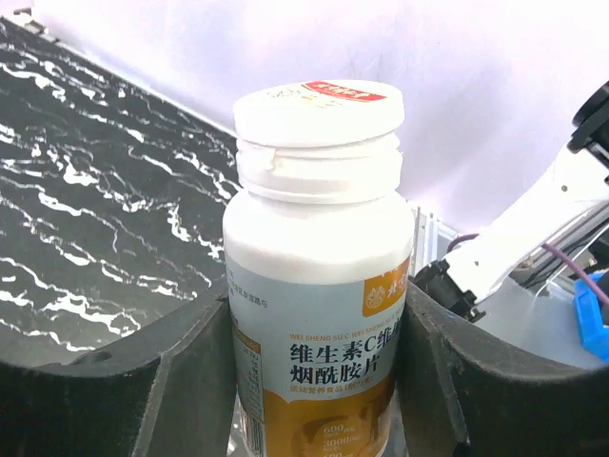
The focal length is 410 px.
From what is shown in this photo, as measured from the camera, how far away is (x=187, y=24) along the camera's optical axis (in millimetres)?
679

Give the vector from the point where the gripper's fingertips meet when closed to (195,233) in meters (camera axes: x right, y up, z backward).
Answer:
(-0.150, 0.012, -0.413)

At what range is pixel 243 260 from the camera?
0.095 m

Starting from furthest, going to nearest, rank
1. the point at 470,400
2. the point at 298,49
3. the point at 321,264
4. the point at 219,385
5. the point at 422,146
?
the point at 422,146 → the point at 298,49 → the point at 219,385 → the point at 321,264 → the point at 470,400

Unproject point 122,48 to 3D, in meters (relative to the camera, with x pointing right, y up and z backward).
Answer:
(-0.321, 0.319, -0.739)

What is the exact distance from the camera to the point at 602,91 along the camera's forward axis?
341 mm

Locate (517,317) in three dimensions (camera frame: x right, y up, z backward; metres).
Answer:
(0.381, -0.159, -0.713)

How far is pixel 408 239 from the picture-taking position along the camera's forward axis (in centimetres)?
9.7

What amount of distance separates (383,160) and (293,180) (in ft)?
0.066

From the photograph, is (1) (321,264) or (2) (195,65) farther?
(2) (195,65)

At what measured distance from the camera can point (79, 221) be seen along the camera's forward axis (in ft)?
1.654

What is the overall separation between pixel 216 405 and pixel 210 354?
0.016 meters

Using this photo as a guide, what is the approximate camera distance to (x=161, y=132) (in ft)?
2.177

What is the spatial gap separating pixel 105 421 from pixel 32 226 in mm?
509

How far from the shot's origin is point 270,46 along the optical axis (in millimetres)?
667

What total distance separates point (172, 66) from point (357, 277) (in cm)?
75.0

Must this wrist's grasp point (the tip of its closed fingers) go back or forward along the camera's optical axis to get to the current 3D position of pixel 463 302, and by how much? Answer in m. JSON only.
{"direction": "forward", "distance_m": 0.315}

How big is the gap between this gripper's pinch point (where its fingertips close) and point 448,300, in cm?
36.7

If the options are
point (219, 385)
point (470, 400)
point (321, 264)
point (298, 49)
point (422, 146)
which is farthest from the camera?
point (422, 146)

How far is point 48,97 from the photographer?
0.615m

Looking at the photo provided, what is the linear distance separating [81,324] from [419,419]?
0.420 m

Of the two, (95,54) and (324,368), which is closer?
(324,368)

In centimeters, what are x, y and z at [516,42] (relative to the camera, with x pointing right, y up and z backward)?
(30.3, 26.6, -57.2)

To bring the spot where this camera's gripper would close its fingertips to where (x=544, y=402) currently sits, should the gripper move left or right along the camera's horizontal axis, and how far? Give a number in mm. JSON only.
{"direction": "right", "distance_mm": 24}

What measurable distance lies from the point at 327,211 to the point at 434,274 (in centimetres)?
42.9

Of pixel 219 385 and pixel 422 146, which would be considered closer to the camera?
pixel 219 385

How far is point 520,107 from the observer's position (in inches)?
24.79
